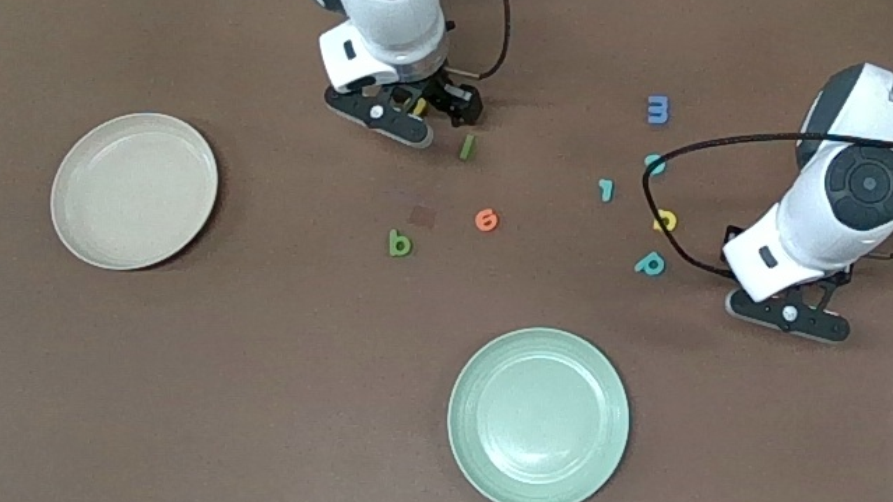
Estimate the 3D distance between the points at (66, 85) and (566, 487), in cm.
80.6
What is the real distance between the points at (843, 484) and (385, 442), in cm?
51.1
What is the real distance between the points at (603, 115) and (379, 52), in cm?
34.2
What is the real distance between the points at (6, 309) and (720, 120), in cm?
88.9
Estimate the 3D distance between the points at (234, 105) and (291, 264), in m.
0.228
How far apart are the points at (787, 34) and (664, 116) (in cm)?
20.5
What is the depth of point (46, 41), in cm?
119.3
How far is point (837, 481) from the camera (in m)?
1.008
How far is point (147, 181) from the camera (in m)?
1.118
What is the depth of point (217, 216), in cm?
110.9
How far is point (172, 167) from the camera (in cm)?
112.4
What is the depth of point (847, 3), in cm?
120.4
